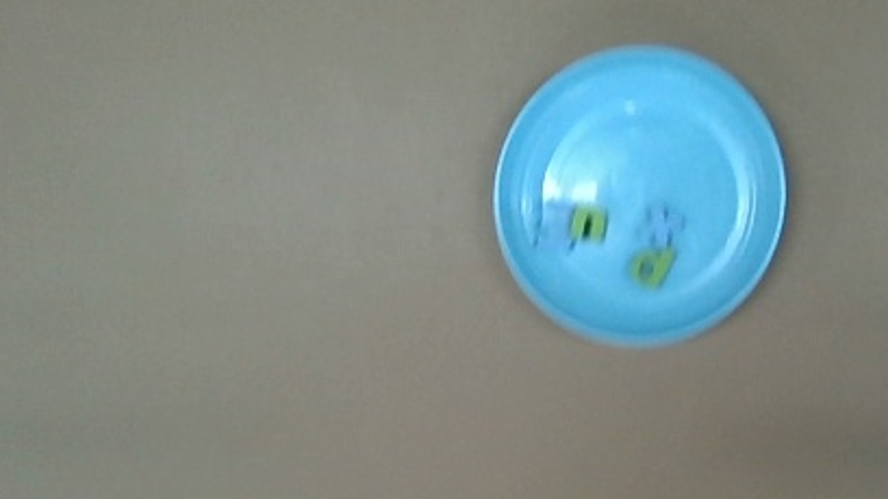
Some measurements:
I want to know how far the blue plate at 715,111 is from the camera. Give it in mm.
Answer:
571 mm.
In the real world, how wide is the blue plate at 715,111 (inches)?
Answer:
7.9 in.
